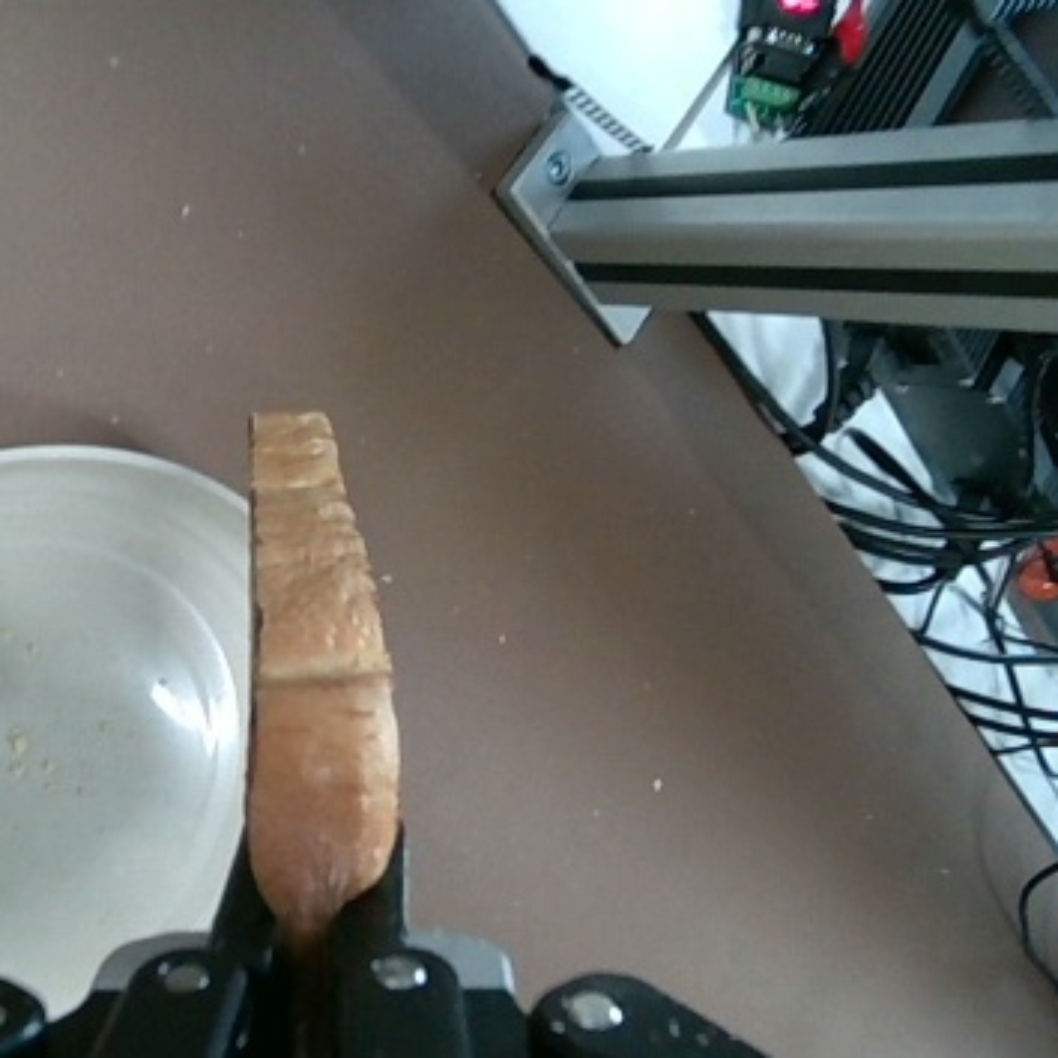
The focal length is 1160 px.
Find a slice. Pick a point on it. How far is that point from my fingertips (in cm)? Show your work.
Where the fingertips would meet: at (320, 887), depth ≈ 16.4 cm
Slice: at (318, 706), depth ≈ 13.8 cm
Ahead = object depth − fingertip depth = 13.8 − 16.4 = -2.6 cm
Right of the fingertips ≈ 0.2 cm
Down from the fingertips ≈ -3.2 cm
Straight-line distance = √(ahead² + right² + down²) = √((-2.6)² + 0.2² + (-3.2)²) = 4.1 cm
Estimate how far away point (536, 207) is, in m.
0.396
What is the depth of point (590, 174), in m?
0.402
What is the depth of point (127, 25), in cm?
31.3
